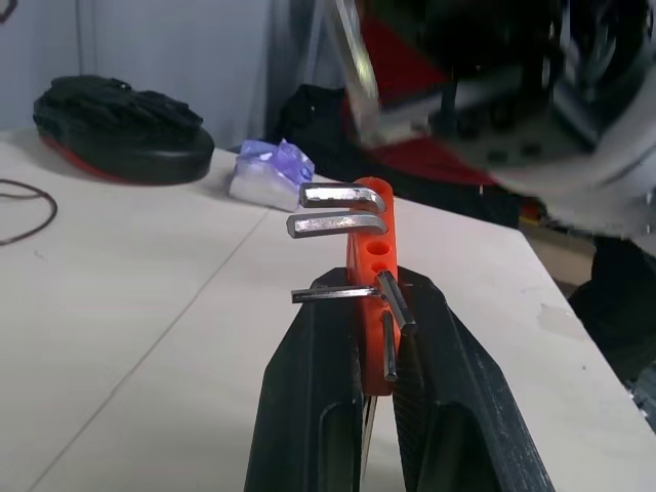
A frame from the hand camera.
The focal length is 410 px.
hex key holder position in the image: column 372, row 251
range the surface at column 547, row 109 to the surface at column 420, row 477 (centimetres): 8.6
